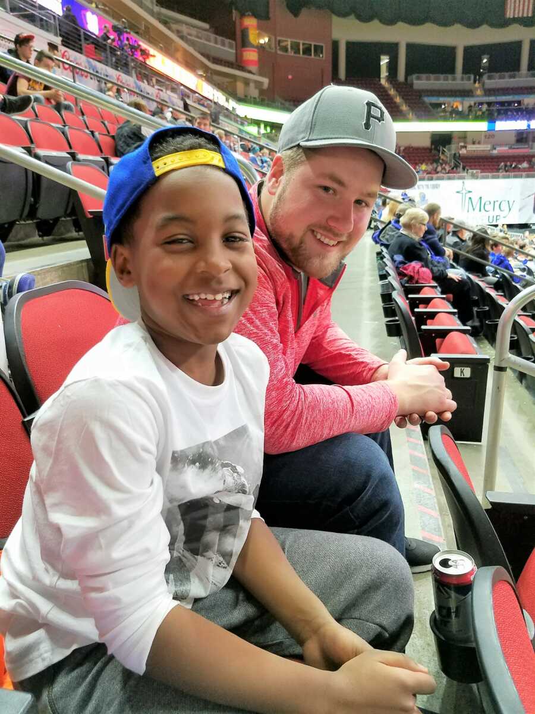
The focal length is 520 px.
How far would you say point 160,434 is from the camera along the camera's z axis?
0.62m

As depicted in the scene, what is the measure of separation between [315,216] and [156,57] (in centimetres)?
1732

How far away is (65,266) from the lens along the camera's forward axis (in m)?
2.30

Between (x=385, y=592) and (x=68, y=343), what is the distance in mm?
741

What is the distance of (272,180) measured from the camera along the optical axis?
1.08 metres

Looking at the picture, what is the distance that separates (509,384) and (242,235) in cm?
346

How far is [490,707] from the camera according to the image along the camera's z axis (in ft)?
1.53

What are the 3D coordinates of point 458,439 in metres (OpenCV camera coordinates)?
(0.97, 0.42, 2.61)

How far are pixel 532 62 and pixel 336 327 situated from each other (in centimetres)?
2714

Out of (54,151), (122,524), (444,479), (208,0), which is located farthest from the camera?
(208,0)

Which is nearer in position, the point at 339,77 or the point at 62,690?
the point at 62,690

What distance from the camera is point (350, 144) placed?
3.11 ft

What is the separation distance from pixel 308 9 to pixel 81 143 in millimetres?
21691

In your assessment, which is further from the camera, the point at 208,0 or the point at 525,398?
the point at 208,0

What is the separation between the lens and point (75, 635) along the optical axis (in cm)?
61

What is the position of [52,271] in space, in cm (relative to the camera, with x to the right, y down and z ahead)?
(-92, -37, 220)

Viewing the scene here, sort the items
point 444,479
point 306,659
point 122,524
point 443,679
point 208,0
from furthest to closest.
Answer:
point 208,0
point 443,679
point 444,479
point 306,659
point 122,524

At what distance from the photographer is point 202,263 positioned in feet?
2.04

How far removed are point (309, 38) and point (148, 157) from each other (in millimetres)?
24810

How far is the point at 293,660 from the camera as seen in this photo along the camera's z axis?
0.64m

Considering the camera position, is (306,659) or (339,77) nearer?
(306,659)

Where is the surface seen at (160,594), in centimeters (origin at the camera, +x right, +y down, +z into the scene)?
(-12, 27, 58)

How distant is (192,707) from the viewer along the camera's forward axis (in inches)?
23.3
